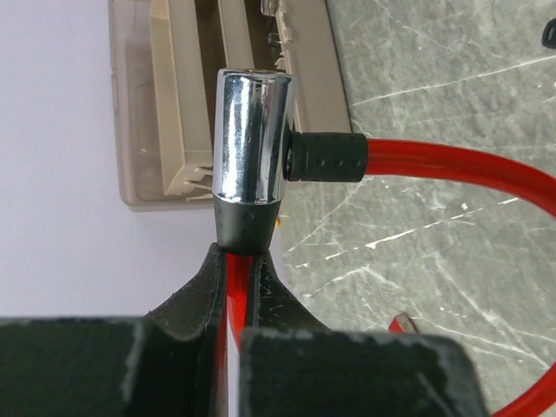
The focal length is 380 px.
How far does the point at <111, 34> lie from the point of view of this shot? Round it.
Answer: 29 inches.
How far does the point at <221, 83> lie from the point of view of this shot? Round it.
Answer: 4 inches.
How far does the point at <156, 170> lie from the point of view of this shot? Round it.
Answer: 28 inches.
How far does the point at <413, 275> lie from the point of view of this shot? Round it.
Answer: 20 inches.
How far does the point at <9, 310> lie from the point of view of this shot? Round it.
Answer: 23 inches.
